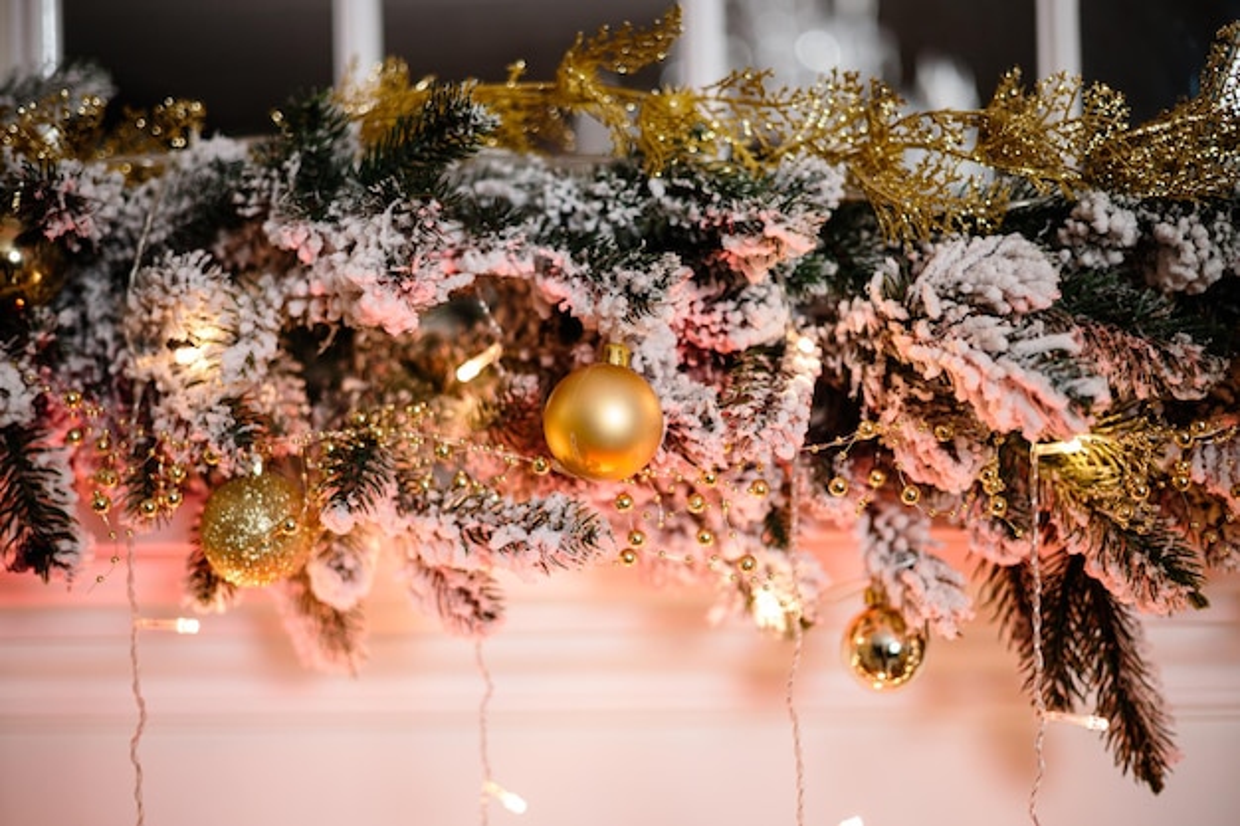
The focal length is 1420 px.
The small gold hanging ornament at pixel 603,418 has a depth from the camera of 26 inches.
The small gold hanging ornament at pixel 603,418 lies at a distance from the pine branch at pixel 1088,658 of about 12 inches.
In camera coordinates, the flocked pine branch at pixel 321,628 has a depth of 31 inches.
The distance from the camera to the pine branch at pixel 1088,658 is 29 inches.
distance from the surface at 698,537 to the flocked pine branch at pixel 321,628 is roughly 9 inches
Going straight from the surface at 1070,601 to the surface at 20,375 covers 22 inches.
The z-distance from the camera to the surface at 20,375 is 28 inches.
